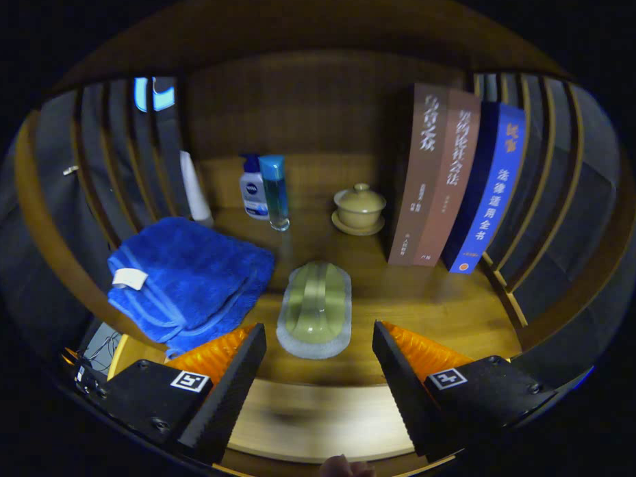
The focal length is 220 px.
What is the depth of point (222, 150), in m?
0.357
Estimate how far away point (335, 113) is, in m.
0.304
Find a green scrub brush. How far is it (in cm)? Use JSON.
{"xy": [315, 311], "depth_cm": 18.3}
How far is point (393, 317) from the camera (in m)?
0.226
